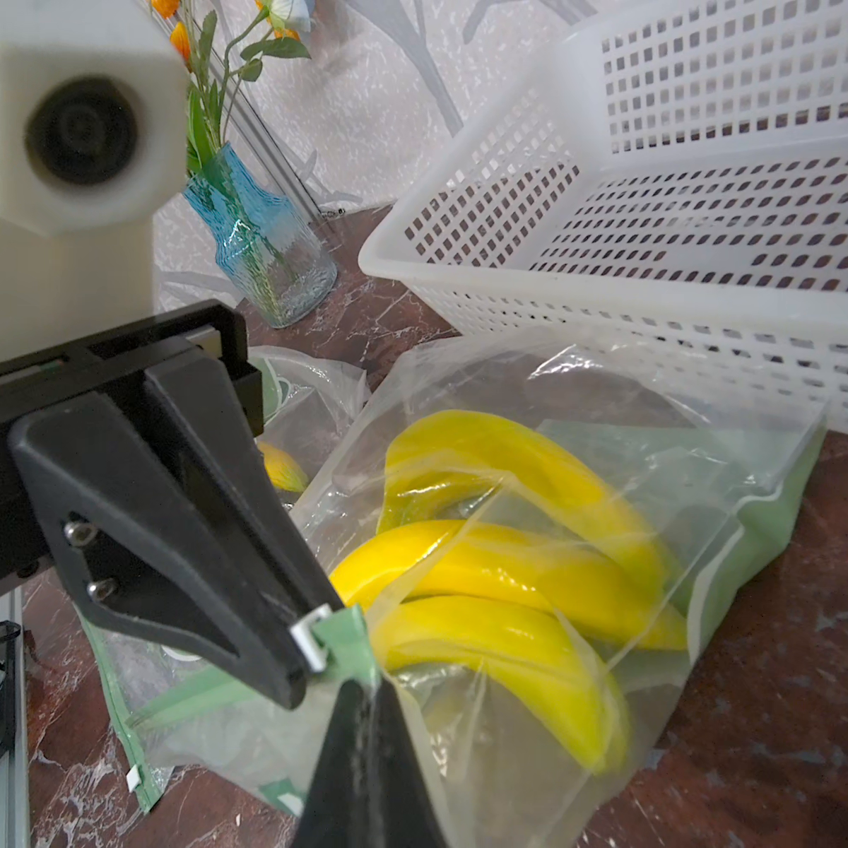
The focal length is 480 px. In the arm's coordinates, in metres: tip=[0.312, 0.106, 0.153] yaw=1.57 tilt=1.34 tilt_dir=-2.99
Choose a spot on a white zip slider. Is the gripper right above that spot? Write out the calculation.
White zip slider: pixel (310, 638)
Spot straight below the gripper: (581, 835)
Offset right in the picture ≈ -0.006 m
Offset up in the picture ≈ 0.009 m
Picture right, in the arm's axes = (cos(yaw), sin(yaw)) = (cos(1.57), sin(1.57)) = (0.001, 1.000)
Picture up, in the arm's axes = (-sin(yaw), cos(yaw)) = (-1.000, 0.001)
Move = offset right × picture right + offset up × picture up = -0.006 × (0.001, 1.000) + 0.009 × (-1.000, 0.001) = (-0.009, -0.006) m
Target = tip + move = (0.312, 0.106) + (-0.009, -0.006) = (0.303, 0.100) m
Distance to move = √((-0.009)² + (-0.006)²) = 0.011 m
Lined up (within 0.02 m)? 0.011 < 0.02, so yes
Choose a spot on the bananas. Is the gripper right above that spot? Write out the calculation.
Bananas: pixel (494, 573)
Spot straight below the gripper: (581, 835)
Offset right in the picture ≈ 0.008 m (as if seen from straight overhead; perspective puts the point's pixel left of the landing spot)
Offset up in the picture ≈ 0.064 m
Picture right, in the arm's axes = (cos(yaw), sin(yaw)) = (cos(1.57), sin(1.57)) = (0.001, 1.000)
Picture up, in the arm's axes = (-sin(yaw), cos(yaw)) = (-1.000, 0.001)
Move = offset right × picture right + offset up × picture up = 0.008 × (0.001, 1.000) + 0.064 × (-1.000, 0.001) = (-0.064, 0.008) m
Target = tip + move = (0.312, 0.106) + (-0.064, 0.008) = (0.248, 0.114) m
Distance to move = √((-0.064)² + 0.008²) = 0.064 m
Lined up (within 0.02 m)? 0.064 ≥ 0.02, so no
